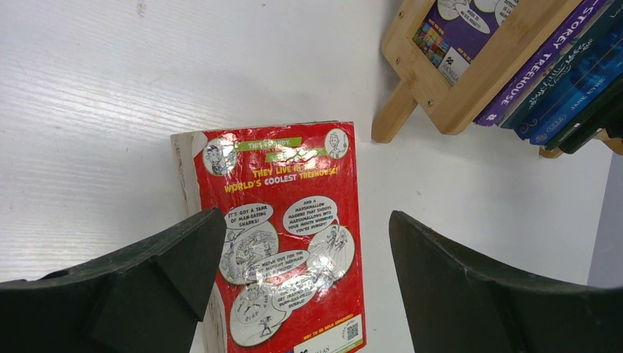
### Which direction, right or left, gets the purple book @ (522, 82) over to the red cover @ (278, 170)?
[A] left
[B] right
[A]

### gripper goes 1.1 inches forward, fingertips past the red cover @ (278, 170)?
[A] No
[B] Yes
[A]

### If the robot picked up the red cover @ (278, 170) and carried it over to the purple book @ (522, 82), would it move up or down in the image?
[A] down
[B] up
[B]

